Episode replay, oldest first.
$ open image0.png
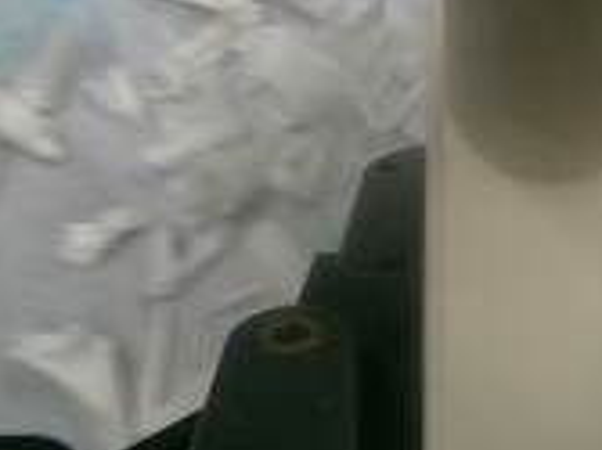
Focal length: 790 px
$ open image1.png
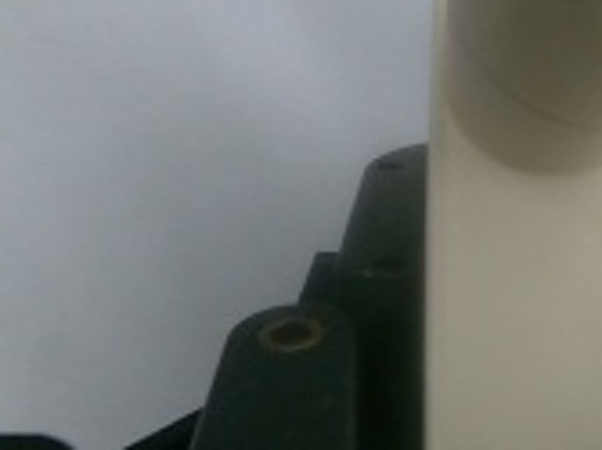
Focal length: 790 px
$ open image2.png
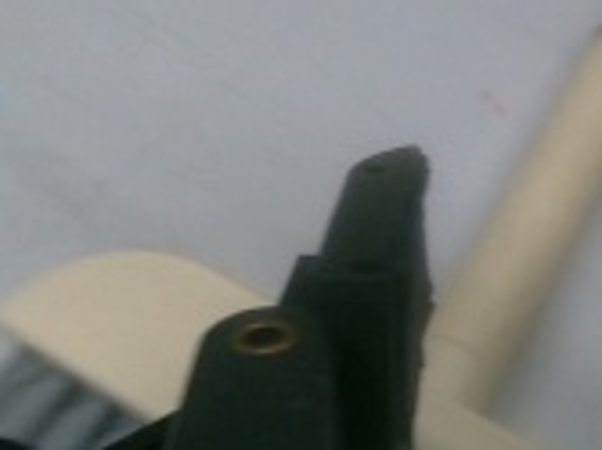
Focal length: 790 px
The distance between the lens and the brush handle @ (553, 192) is 179 millimetres.
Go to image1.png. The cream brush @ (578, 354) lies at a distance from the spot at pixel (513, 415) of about 9 millimetres.
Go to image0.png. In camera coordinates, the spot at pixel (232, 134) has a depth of 177 millimetres.
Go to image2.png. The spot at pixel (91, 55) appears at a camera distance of 218 millimetres.
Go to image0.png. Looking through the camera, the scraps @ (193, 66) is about 185 millimetres away.
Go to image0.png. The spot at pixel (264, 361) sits 72 millimetres from the camera.
